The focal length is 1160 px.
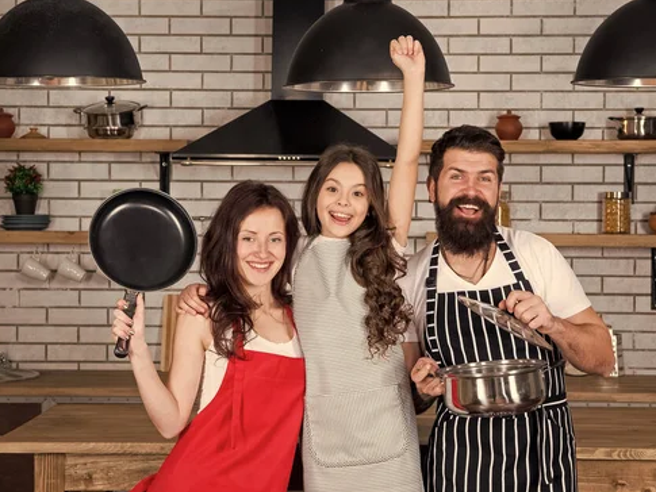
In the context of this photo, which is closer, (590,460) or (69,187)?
(590,460)

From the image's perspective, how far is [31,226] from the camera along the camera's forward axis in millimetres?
6022

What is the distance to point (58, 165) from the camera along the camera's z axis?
618 cm

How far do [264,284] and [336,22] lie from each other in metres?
0.91

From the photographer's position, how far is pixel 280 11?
5.65 m

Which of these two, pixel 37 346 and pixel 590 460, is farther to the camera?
pixel 37 346

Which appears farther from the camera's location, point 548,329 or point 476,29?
point 476,29

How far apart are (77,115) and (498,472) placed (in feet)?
12.7

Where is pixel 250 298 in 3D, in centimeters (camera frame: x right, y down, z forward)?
(-19, 13, 292)

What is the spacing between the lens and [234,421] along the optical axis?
2.88 m

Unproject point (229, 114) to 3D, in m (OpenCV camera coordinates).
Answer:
(-0.52, -0.69, 6.13)

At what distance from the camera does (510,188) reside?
20.0 ft

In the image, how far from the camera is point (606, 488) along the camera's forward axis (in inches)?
150

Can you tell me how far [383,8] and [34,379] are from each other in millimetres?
3237

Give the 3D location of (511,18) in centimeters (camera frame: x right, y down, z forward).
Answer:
(96, -119, 609)

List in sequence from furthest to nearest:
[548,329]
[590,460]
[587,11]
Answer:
[587,11], [590,460], [548,329]

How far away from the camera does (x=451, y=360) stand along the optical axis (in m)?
3.04

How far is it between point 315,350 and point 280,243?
28cm

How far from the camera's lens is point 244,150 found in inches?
210

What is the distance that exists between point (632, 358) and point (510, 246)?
321 cm

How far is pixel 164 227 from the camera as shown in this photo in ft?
9.67

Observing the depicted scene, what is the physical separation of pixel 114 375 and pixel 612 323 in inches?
103

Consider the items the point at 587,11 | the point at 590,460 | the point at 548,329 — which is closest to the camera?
the point at 548,329
